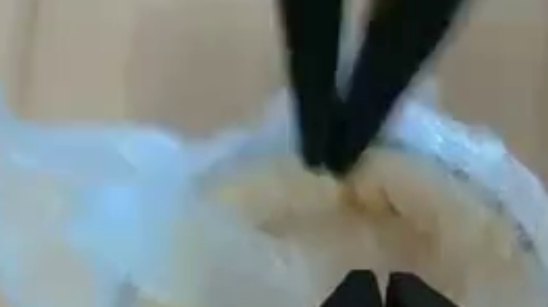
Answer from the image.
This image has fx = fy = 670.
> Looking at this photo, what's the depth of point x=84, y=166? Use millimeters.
About 218 millimeters
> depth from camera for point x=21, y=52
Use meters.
About 0.235 meters
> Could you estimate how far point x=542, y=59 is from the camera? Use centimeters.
About 20.8 centimeters
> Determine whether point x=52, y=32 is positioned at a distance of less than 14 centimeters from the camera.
No
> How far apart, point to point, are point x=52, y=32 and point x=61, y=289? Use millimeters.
About 86 millimeters
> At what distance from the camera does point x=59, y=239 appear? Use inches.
About 8.5 inches
